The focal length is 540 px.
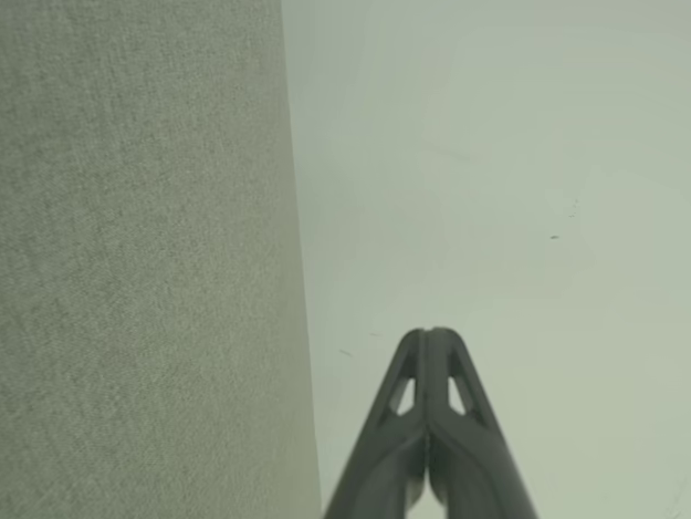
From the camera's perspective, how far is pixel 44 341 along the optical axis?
0.151 meters

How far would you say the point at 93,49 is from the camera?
0.516ft

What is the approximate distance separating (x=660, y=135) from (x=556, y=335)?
229 millimetres

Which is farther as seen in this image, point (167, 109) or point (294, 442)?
point (294, 442)

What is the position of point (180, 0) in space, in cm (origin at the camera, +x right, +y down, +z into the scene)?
(-5.5, -8.7, 19.2)

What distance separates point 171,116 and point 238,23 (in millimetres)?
64

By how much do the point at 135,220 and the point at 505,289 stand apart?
44.7 cm

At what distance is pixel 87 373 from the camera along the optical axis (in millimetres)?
168

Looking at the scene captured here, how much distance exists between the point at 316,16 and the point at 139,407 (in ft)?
1.445

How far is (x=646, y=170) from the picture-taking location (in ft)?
1.602

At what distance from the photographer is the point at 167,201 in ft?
0.644

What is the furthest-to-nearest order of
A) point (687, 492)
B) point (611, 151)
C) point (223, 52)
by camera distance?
1. point (687, 492)
2. point (611, 151)
3. point (223, 52)

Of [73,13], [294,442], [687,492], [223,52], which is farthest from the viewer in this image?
[687,492]

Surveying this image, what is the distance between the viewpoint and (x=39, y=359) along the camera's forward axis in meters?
0.150

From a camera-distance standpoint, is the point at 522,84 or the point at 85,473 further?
the point at 522,84

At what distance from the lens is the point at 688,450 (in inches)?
22.81

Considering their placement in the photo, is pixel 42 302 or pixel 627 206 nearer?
pixel 42 302

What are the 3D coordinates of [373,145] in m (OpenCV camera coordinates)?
(0.027, -0.114, 0.548)

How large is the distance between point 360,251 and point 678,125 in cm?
33.3

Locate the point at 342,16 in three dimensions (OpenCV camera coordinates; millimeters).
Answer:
(-3, -229, 521)

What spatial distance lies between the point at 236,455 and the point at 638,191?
17.27 inches

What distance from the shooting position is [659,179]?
48.7 centimetres

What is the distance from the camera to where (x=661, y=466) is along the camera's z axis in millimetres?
593
